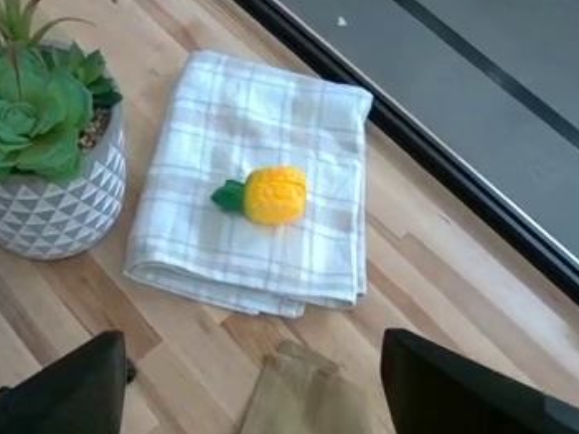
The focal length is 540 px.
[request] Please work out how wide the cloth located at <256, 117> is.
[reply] 20.0cm
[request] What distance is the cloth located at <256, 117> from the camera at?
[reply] 52.1cm
